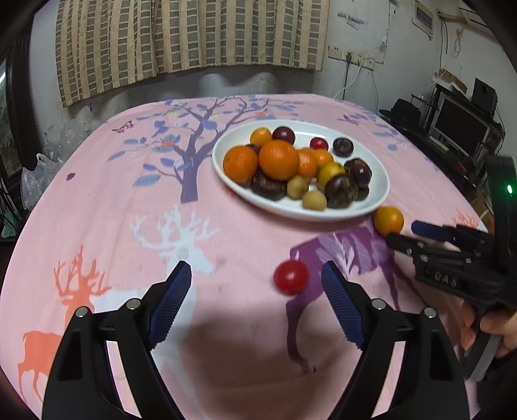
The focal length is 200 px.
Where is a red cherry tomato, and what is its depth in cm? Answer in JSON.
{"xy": [291, 277], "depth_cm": 14.7}
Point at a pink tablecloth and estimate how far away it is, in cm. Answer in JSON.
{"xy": [97, 200], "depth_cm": 22.2}
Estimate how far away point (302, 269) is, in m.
0.152
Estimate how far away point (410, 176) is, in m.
0.297
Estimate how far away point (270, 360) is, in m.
0.121
